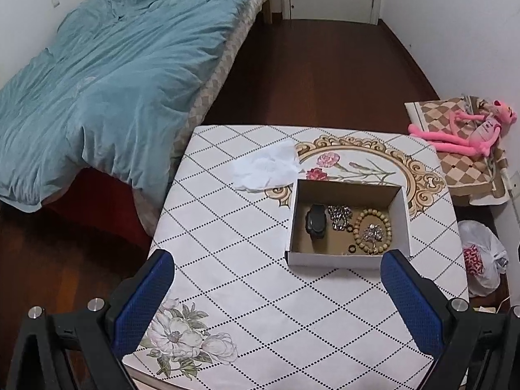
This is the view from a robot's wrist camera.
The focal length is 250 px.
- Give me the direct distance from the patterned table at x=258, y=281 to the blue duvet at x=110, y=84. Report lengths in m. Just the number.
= 0.486
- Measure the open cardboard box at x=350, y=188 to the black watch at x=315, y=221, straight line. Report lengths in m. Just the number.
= 0.081
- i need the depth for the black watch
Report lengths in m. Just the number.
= 0.357
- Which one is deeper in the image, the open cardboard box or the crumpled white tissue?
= crumpled white tissue
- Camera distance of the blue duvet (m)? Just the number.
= 0.423
